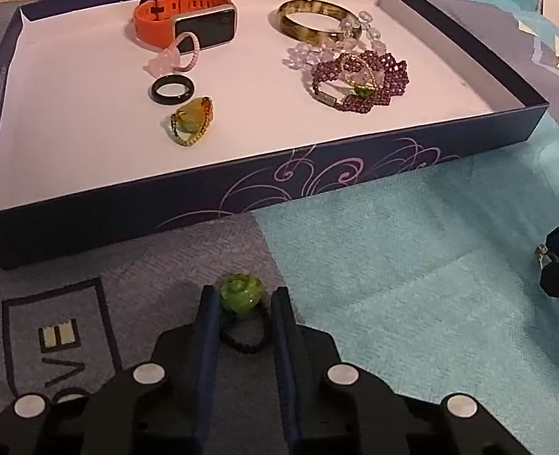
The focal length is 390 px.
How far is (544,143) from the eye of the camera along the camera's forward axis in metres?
0.22

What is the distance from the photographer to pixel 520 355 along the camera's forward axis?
0.13 meters

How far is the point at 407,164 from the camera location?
174 mm

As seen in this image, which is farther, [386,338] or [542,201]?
[542,201]

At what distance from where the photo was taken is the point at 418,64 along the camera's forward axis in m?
0.24

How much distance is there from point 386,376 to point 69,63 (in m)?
0.23

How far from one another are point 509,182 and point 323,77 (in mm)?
119

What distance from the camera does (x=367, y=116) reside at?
0.20 m

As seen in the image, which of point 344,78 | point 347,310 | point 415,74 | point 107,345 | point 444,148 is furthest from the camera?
point 415,74

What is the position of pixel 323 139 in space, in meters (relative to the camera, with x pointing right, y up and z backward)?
(0.022, 0.042, -0.184)

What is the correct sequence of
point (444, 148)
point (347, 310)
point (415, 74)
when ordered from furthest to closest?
point (415, 74)
point (444, 148)
point (347, 310)

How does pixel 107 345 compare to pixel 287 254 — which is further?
pixel 287 254

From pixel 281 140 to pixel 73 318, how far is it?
0.387 ft

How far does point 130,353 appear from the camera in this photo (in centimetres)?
11.5

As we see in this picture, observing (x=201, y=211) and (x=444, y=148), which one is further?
(x=444, y=148)

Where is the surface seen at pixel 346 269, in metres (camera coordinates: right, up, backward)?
(0.025, -0.016, -0.146)

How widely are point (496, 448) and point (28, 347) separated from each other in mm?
135

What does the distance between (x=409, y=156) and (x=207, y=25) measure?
13.7cm

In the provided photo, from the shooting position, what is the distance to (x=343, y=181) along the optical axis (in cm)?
16.3

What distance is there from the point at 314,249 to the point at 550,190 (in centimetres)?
15.8

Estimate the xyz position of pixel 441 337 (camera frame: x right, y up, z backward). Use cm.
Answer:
(6.1, -4.1, -13.4)

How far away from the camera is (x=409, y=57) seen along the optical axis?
0.819 ft

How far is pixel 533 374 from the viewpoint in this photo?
128 millimetres
